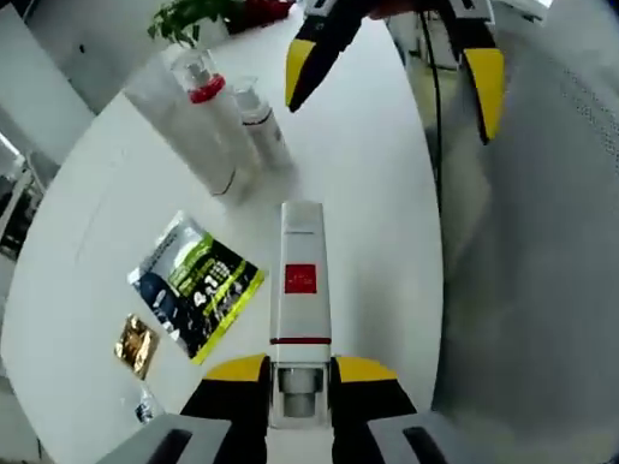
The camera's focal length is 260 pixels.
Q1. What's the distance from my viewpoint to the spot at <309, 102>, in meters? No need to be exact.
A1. About 0.37m from the camera.

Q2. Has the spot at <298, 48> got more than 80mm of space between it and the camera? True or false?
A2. true

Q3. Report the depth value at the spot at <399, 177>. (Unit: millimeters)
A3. 268mm or so.

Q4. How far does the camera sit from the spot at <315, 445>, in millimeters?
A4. 160mm or so.

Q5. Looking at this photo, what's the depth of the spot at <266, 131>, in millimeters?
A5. It's roughly 242mm from the lens.

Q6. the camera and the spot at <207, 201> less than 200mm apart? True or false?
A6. false

